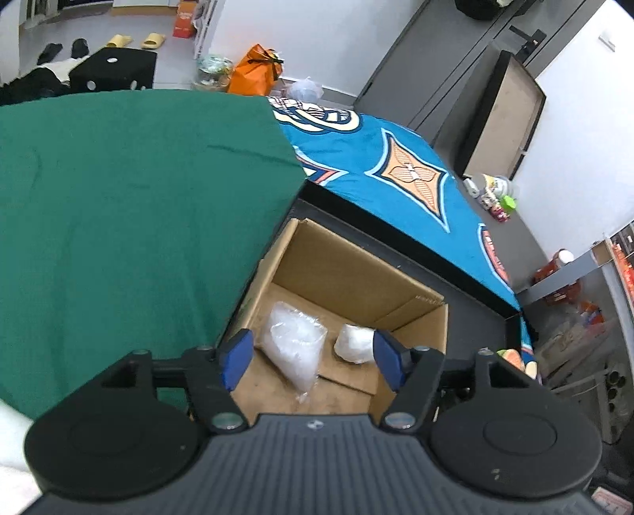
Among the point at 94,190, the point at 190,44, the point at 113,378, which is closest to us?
the point at 113,378

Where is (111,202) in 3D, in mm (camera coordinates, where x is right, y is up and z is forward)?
(-233, 71, 278)

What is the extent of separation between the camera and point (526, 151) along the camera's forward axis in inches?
32.21

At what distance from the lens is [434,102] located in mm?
1148

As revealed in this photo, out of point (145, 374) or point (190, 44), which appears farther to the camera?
point (190, 44)

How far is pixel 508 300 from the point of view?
1.566 feet

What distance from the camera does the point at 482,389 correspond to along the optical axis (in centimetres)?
6.6

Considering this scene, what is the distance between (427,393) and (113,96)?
1.805 ft

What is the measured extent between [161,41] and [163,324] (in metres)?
1.849

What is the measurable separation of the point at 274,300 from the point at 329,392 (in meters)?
0.104

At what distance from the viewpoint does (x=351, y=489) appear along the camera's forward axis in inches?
1.59

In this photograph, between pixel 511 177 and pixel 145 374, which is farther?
pixel 511 177

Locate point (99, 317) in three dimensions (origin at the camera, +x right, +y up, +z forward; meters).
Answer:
(-0.201, -0.050, 0.219)

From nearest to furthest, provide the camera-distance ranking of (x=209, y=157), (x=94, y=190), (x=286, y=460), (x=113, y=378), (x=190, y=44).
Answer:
(x=286, y=460), (x=113, y=378), (x=94, y=190), (x=209, y=157), (x=190, y=44)

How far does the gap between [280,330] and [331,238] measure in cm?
8.5

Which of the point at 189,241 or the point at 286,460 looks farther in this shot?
the point at 189,241

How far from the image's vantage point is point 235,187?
35.9cm

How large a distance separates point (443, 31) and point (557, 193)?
94.7cm

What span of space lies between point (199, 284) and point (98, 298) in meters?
0.107

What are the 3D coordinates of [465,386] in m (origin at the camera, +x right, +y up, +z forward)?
(0.053, -0.042, 0.086)

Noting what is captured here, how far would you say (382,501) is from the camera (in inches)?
1.46

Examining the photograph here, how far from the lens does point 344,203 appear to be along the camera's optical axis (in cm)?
37.7

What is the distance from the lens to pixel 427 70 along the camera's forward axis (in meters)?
1.139
